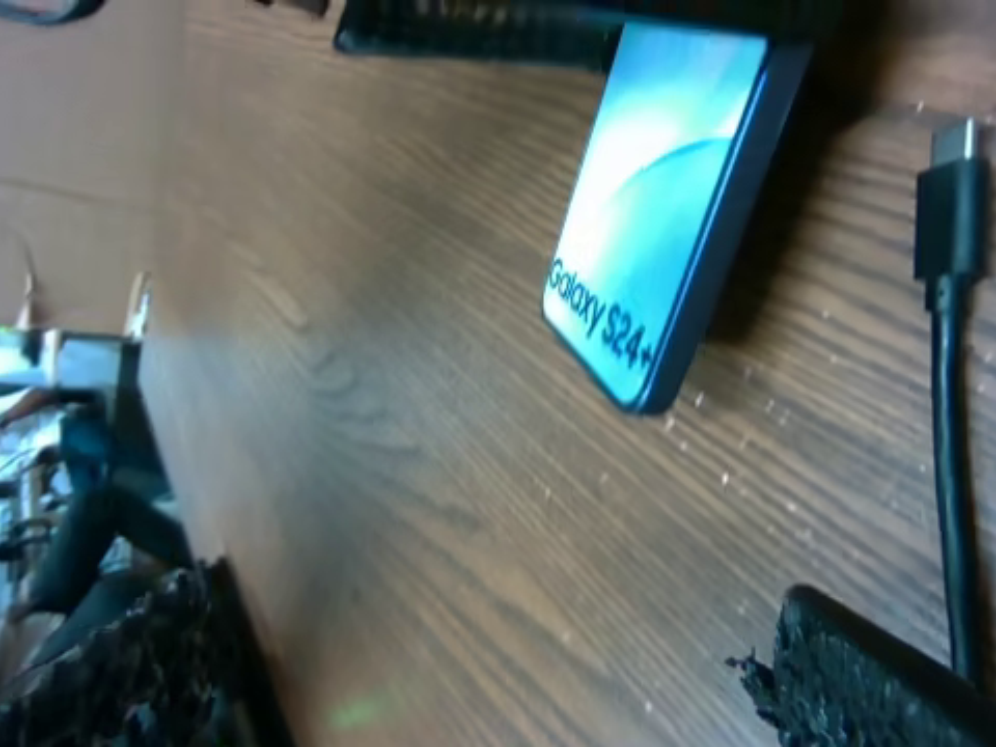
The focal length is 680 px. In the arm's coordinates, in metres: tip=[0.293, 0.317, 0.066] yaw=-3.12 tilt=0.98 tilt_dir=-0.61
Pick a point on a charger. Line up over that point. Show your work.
Charger: at (949, 187)
Spot straight below the gripper: (783, 554)
Gap right in the image ≈ 0.037 m
Gap up in the image ≈ 0.069 m
Image right, in the arm's axes = (cos(yaw), sin(yaw)) = (cos(-3.12), sin(-3.12)) = (-1.000, -0.022)
Image up, in the arm's axes = (-sin(yaw), cos(yaw)) = (0.022, -1.000)
Move = gap right × image right + gap up × image up = 0.037 × (-1.000, -0.022) + 0.069 × (0.022, -1.000) = (-0.035, -0.070) m
Target = tip + move = (0.293, 0.317) + (-0.035, -0.070) = (0.258, 0.247) m
Distance to move = √((-0.035)² + (-0.070)²) = 0.078 m
Lined up before moving (within 0.02 m)? 0.078 ≥ 0.02, so no
